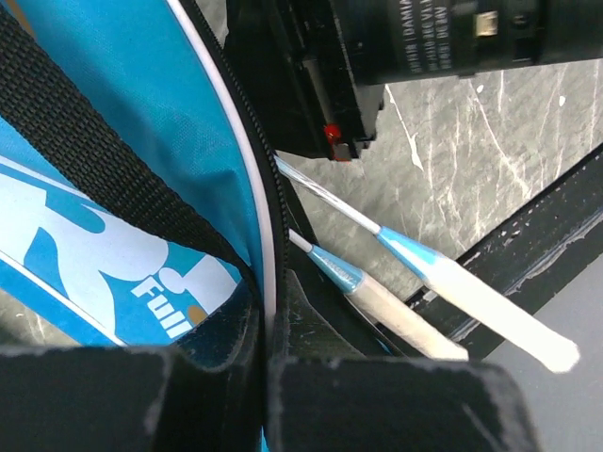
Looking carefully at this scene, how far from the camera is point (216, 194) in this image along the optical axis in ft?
0.424

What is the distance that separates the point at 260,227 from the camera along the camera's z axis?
11.0 centimetres

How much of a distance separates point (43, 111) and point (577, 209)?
507 millimetres

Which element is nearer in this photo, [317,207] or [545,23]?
[545,23]

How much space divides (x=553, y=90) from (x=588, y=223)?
162 mm

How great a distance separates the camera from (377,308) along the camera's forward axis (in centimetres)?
34.5

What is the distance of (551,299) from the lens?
466mm

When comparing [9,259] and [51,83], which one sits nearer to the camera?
[51,83]

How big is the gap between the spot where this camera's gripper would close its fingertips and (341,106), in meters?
0.068

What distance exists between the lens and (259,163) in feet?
0.353

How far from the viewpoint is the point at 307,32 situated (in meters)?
0.136

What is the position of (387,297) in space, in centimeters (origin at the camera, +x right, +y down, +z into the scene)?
(7.3, 6.0, 34.5)

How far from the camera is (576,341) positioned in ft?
1.651

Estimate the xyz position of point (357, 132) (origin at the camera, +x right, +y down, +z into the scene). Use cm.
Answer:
(2.2, -3.7, 16.1)

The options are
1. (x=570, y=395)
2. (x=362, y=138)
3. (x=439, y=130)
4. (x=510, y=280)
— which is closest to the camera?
(x=362, y=138)

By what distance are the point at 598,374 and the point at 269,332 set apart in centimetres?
62.9

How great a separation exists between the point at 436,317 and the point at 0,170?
37.6 cm

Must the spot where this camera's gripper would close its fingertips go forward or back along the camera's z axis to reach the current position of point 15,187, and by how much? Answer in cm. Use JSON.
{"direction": "forward", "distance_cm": 7.2}

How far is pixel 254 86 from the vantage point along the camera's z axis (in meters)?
0.167

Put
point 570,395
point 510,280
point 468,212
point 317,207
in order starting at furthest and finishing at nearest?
1. point 570,395
2. point 510,280
3. point 468,212
4. point 317,207

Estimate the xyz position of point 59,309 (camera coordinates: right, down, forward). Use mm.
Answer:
(-151, 52, 249)

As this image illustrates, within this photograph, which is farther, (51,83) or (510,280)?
(510,280)

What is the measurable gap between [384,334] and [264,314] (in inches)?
11.64

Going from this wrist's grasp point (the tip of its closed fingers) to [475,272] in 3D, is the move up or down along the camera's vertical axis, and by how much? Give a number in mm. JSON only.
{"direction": "down", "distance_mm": 29}

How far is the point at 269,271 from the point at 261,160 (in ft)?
0.099

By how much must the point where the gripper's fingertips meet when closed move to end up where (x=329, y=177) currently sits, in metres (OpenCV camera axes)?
(0.032, -0.058, 0.182)

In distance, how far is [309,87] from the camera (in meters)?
0.152
